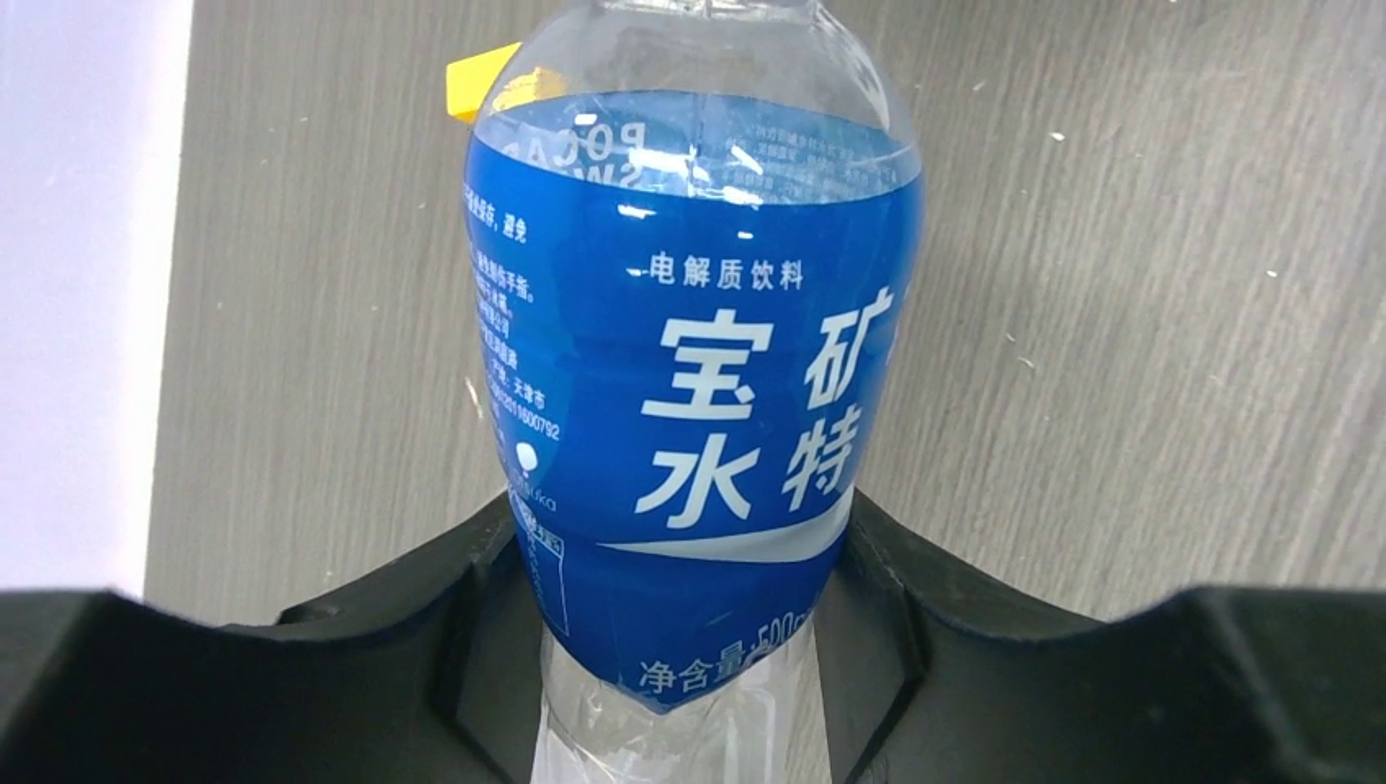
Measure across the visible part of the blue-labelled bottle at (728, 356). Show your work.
Actual size ≈ 4.8 cm
Opposite edges: (486, 356), (888, 356)
Apparent size = 888 − 486 = 402 px
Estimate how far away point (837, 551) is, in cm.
10.4
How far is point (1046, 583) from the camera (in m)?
0.248
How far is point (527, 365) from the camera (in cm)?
7.9
